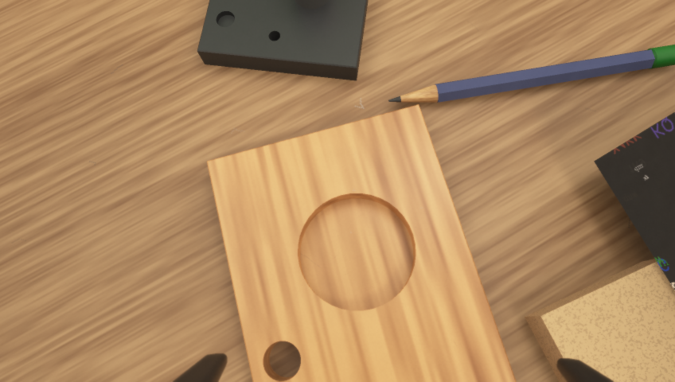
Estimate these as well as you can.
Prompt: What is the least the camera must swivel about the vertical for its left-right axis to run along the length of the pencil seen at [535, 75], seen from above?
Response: 9 degrees

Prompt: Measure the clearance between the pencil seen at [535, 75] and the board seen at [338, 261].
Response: 0.6cm

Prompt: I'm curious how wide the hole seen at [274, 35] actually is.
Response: 0.6cm

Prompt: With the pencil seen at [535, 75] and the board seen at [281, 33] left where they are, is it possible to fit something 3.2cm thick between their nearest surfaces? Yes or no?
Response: no

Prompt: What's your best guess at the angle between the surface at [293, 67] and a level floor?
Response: 90 degrees

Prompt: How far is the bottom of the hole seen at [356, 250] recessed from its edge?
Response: 0.9cm

